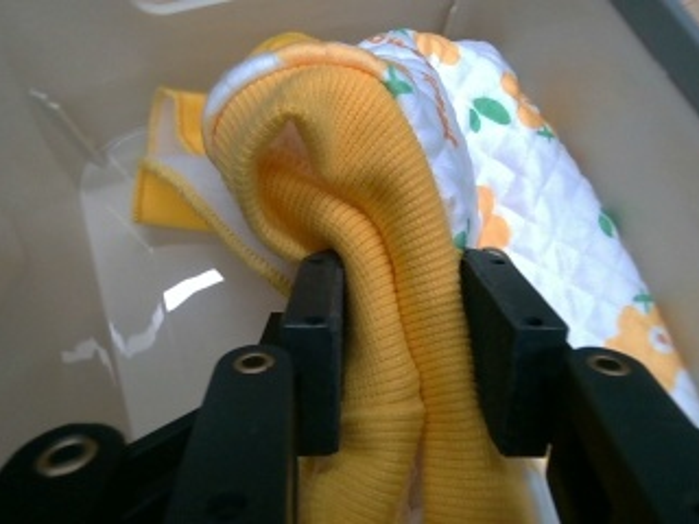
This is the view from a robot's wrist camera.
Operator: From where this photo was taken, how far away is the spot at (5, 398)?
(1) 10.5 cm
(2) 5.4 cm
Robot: (1)
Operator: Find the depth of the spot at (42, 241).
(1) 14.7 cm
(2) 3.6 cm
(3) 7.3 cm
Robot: (1)
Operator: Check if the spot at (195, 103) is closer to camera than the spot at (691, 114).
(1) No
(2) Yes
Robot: (1)
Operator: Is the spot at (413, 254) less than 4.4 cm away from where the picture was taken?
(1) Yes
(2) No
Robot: (2)
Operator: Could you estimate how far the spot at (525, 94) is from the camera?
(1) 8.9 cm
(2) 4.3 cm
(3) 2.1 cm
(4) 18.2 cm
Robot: (4)
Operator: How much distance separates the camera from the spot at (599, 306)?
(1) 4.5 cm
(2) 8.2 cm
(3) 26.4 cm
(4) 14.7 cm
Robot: (4)
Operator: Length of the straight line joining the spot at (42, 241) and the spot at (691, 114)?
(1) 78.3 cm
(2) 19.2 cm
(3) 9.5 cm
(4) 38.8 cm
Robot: (2)
